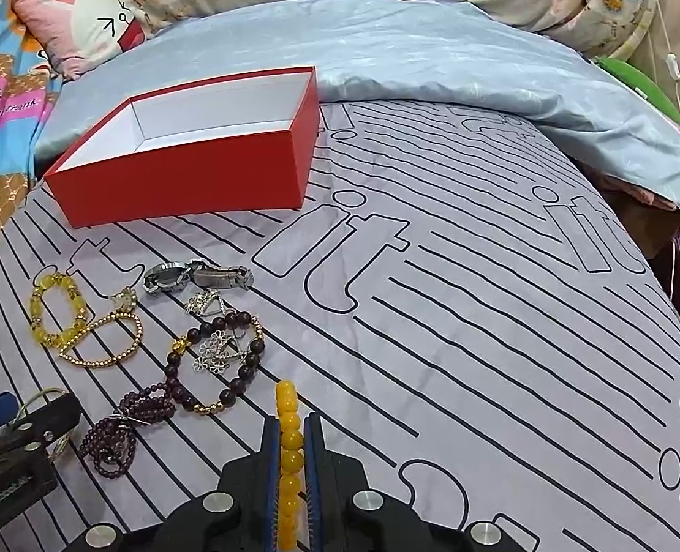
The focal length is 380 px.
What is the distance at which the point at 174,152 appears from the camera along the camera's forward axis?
24.8cm

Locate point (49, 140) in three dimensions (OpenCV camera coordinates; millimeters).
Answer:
(-409, -221, 410)

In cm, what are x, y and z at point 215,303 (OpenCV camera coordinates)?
(-7.8, 1.6, 22.8)

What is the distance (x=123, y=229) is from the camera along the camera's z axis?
287mm

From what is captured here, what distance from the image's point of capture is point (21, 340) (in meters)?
0.209

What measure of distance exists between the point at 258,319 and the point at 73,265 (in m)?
0.185

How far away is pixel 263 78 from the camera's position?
1.224 feet

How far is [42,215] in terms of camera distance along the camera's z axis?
32.4 cm

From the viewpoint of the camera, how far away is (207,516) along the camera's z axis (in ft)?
0.193

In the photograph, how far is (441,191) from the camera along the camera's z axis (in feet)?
0.982

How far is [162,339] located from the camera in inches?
8.22

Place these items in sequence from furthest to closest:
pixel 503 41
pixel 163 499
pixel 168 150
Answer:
pixel 503 41 > pixel 168 150 > pixel 163 499

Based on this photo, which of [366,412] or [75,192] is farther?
[75,192]

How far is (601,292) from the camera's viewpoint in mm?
224

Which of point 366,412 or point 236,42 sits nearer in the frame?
point 366,412

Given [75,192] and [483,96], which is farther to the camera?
[483,96]

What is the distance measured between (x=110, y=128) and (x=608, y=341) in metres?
0.496

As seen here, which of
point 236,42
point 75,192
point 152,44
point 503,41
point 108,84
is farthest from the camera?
point 152,44

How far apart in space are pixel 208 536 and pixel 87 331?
0.712ft

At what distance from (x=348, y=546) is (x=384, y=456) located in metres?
0.109

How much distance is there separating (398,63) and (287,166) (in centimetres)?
33.1

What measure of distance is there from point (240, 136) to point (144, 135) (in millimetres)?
264

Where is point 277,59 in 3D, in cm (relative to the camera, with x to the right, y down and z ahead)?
(-8.2, -33.5, 50.7)
